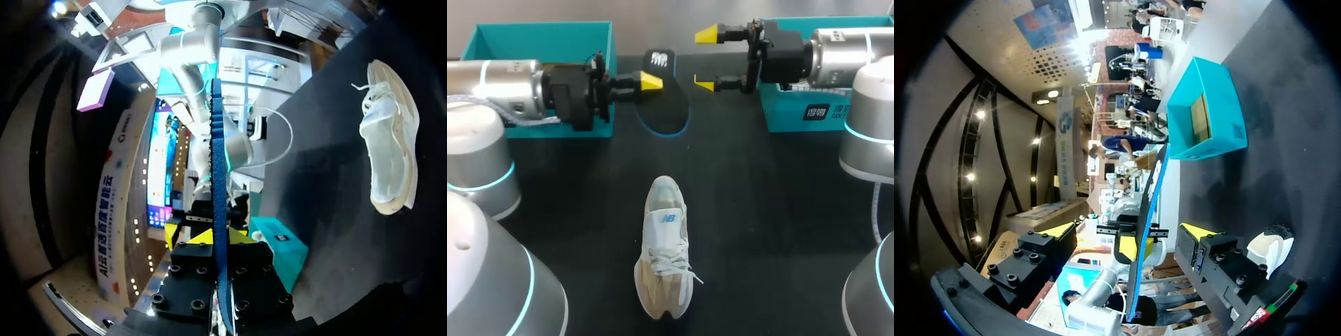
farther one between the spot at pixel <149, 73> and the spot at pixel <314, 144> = spot at pixel <149, 73>
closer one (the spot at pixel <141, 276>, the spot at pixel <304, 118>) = spot at pixel <304, 118>
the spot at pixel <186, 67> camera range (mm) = 372
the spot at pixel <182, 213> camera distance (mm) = 266
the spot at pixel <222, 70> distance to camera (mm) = 3222
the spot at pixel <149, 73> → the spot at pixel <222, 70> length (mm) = 1925
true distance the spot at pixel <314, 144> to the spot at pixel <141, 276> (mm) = 8011
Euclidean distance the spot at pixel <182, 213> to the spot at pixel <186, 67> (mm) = 420
